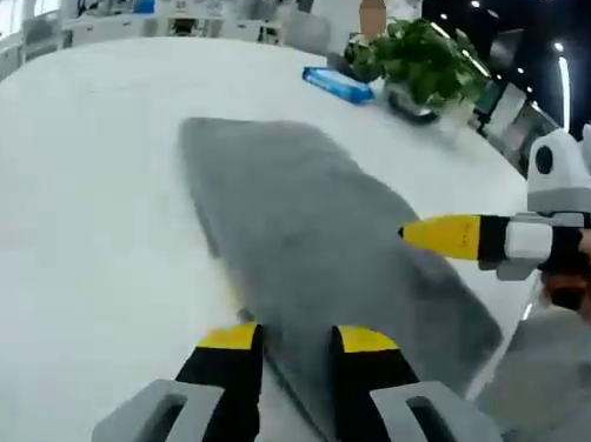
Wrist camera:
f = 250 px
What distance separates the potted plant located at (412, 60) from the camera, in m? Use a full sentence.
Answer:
From where the picture was taken, the potted plant located at (412, 60) is about 0.47 m away.
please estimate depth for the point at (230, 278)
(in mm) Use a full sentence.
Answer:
The camera sees the point at (230, 278) at a depth of 154 mm.
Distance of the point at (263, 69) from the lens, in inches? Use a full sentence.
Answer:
The camera is separated from the point at (263, 69) by 20 in.
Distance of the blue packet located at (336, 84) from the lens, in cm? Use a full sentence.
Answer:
Seen from the camera, the blue packet located at (336, 84) lies at a depth of 52 cm.
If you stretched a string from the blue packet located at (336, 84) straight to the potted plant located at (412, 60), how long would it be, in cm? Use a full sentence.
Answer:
The real-world distance between the blue packet located at (336, 84) and the potted plant located at (412, 60) is approximately 21 cm.
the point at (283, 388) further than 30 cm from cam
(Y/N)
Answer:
N
